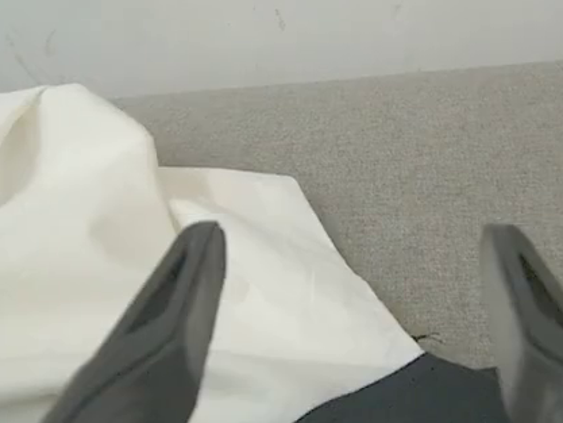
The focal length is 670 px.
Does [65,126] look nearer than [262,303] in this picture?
No

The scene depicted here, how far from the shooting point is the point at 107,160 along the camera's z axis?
0.312m

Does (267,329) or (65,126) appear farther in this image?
(65,126)

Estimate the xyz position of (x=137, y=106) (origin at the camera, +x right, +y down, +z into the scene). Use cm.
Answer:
(-10.3, -7.6, 48.9)

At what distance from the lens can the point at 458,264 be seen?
28.6cm

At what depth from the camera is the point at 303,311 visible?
256mm

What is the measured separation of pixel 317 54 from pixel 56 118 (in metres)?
0.325

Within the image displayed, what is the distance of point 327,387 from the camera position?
22.9 centimetres

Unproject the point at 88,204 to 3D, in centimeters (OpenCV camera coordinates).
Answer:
(-8.2, -0.3, 29.7)

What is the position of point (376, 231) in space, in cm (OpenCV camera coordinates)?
(4.4, 1.0, 31.1)

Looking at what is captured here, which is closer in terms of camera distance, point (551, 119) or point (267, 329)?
point (267, 329)

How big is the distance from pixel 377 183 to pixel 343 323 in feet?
0.368

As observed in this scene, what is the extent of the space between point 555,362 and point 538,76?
382 mm

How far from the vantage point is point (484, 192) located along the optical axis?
321mm

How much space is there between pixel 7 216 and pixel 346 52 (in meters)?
0.376

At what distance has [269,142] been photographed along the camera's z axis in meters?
0.400

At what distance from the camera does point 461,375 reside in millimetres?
226

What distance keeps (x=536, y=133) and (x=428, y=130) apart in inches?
2.40

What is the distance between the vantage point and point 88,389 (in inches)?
3.18

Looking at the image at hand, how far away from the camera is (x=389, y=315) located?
0.816ft

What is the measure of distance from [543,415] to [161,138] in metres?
0.370
